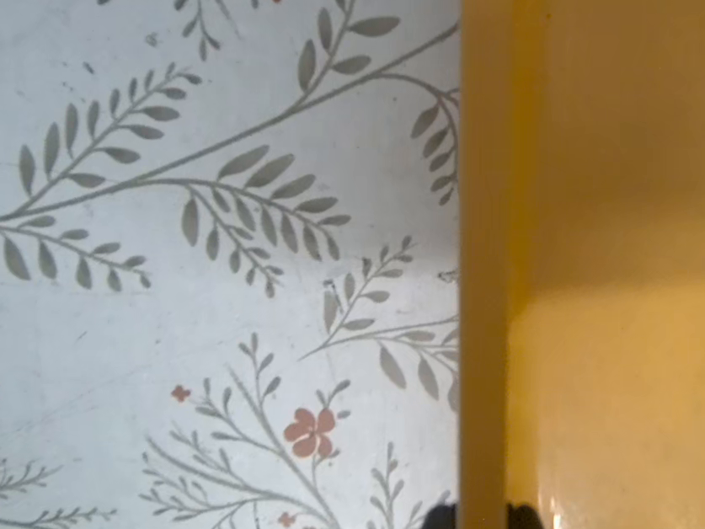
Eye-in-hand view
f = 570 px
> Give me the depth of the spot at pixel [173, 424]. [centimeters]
16.0 cm from the camera.
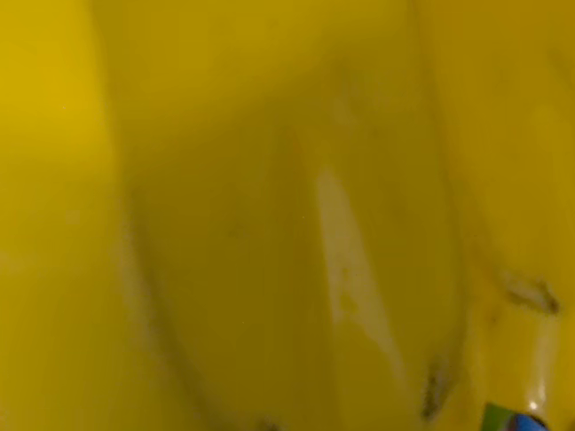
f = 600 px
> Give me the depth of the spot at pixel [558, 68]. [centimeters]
9.6 cm from the camera.
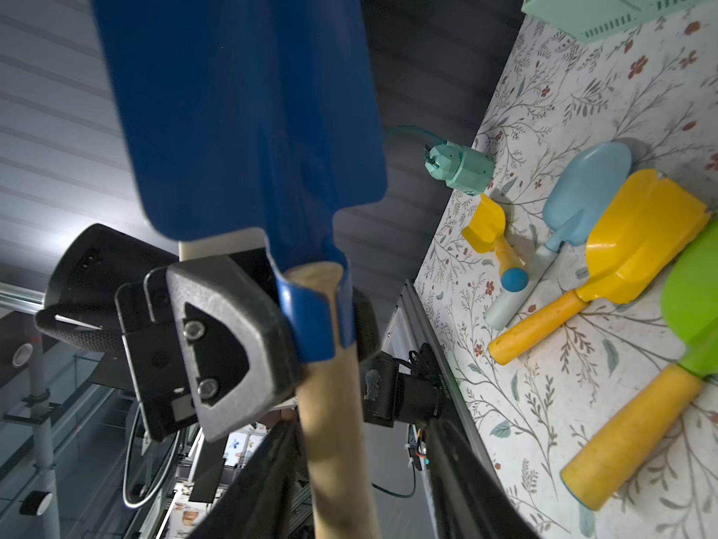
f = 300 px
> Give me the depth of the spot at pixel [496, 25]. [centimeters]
51.0 cm from the camera.
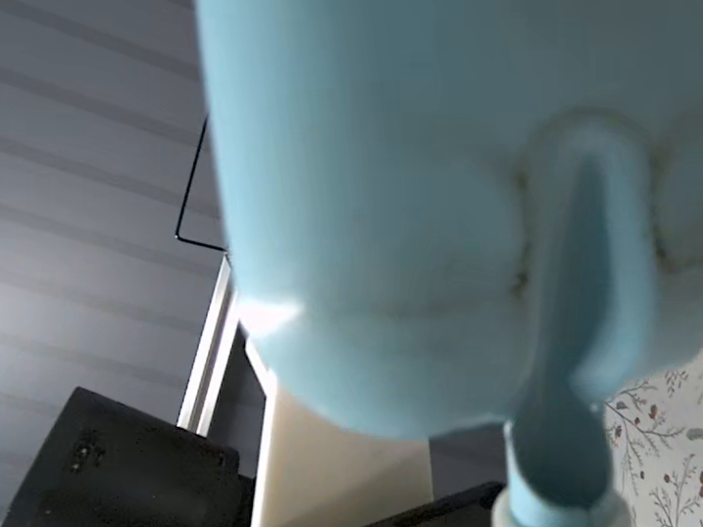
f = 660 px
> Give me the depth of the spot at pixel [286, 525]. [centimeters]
17.2 cm from the camera.
